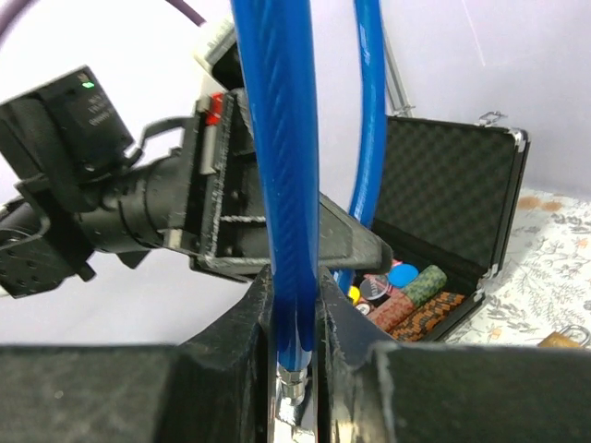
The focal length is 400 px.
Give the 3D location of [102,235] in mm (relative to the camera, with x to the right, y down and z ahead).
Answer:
(-124, 9, 257)

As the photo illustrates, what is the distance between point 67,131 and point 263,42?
196mm

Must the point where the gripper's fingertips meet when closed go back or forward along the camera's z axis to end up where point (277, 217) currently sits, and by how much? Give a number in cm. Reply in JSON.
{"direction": "back", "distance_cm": 5.6}

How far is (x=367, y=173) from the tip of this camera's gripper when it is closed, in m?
0.064

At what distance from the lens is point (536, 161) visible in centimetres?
69.9

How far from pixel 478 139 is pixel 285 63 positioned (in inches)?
21.76

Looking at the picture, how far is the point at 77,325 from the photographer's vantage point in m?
0.735

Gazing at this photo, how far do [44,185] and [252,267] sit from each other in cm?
15.3

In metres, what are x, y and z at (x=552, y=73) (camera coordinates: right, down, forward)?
(0.380, -0.219, 0.585)

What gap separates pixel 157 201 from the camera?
229mm

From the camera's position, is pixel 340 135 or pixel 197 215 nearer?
pixel 197 215

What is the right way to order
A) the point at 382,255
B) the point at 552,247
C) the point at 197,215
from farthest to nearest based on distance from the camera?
the point at 552,247 > the point at 197,215 > the point at 382,255

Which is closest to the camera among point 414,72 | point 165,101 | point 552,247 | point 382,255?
point 382,255

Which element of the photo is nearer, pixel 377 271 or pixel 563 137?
pixel 377 271

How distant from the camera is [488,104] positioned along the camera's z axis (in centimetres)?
71.3

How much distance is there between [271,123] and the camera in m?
0.079

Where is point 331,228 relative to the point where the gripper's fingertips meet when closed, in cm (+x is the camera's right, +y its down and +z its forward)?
(1.7, -1.7, 3.7)

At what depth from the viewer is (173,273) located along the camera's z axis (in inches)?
31.19

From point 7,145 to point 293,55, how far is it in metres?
0.237

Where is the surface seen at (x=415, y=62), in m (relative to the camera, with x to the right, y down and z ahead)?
(0.240, -0.320, 0.802)

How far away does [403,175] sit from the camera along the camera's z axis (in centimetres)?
70.6

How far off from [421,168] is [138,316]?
600 mm

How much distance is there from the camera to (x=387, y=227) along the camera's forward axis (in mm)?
751

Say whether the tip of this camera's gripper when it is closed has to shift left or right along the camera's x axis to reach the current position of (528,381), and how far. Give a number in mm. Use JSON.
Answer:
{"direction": "right", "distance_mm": 19}

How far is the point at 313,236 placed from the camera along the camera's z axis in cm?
9.9

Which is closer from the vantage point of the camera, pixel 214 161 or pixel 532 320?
pixel 214 161

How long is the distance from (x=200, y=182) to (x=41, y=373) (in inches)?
7.34
